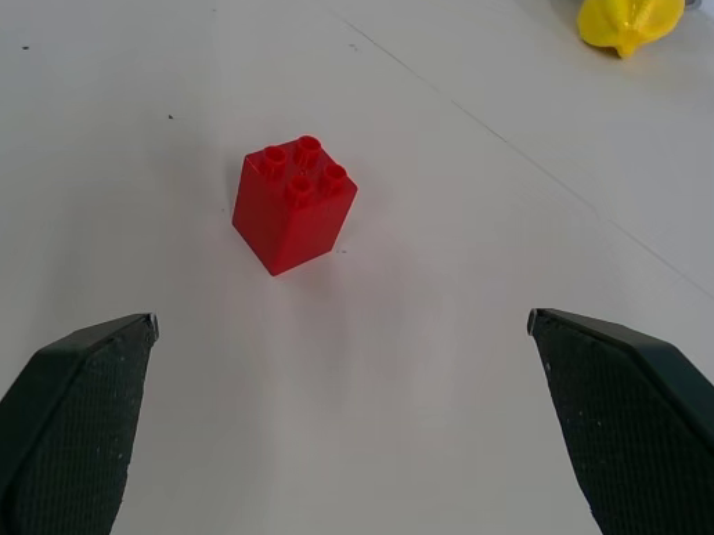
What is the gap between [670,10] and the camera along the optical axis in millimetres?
430

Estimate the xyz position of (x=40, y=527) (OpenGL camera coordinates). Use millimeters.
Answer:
(-35, -29, -57)

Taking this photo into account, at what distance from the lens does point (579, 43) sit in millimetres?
471

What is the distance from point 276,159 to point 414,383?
0.331ft

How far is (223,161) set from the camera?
257 mm

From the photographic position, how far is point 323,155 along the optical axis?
0.701 ft

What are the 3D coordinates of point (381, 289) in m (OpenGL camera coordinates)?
(0.010, -0.010, -0.241)

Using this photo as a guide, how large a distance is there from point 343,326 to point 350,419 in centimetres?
4.0

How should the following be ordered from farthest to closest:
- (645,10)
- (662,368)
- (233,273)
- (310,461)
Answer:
1. (645,10)
2. (233,273)
3. (310,461)
4. (662,368)

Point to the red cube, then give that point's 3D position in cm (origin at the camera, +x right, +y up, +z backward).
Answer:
[294,205], at (-2.3, 2.2, -19.5)

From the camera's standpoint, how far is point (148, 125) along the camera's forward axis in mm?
255

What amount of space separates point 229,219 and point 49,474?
0.186 metres

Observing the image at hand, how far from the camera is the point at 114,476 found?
0.079 meters

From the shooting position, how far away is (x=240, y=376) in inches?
7.64

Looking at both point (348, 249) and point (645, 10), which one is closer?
point (348, 249)

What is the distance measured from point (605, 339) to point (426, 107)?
28.0 centimetres

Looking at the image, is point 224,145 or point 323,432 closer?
point 323,432

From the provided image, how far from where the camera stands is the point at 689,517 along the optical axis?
6.4cm
